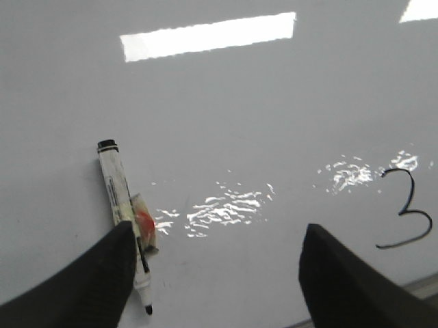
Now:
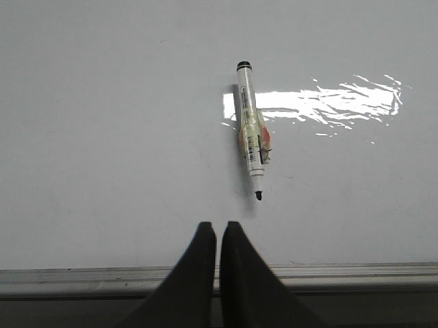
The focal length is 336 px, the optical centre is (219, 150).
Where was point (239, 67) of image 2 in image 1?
[100, 149]
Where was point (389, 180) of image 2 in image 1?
[283, 238]
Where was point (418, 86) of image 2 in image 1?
[305, 122]
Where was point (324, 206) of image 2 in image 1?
[221, 286]
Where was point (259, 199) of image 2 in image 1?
[150, 313]
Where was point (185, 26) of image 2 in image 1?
[15, 85]
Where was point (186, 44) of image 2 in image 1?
[22, 112]
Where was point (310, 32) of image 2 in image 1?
[184, 70]
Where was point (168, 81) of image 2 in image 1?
[6, 173]
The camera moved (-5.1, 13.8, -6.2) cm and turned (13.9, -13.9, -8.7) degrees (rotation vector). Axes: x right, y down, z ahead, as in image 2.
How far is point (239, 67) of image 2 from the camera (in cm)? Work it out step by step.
Match in image 1: (100, 149)
Lens distortion: small
Corrected for the turn = (100, 149) rotated by (-13.9, 13.9, 8.7) degrees = (180, 218)
Shift in y = 218 - 67 = 151 px
Pixels from centre = 218 - 150 = 68 px
Depth = (focal length * move down - pixels from centre * move ahead) / shift = (336 * 13.8 - 68 * (-6.2)) / 151 = (4636.8 - (-421.6)) / 151 = 5058.4 / 151 = 33.5 cm
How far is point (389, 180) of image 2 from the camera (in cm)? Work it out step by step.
Match in image 1: (283, 238)
Lens distortion: small
Corrected for the turn = (283, 238) rotated by (-13.9, 13.9, 8.7) degrees = (362, 363)
Shift in y = 363 - 180 = 183 px
Pixels from centre = 363 - 150 = 213 px
Depth = (focal length * move down - pixels from centre * move ahead) / shift = (336 * 13.8 - 213 * (-6.2)) / 183 = (4636.8 - (-1320.6)) / 183 = 5957.4 / 183 = 32.6 cm
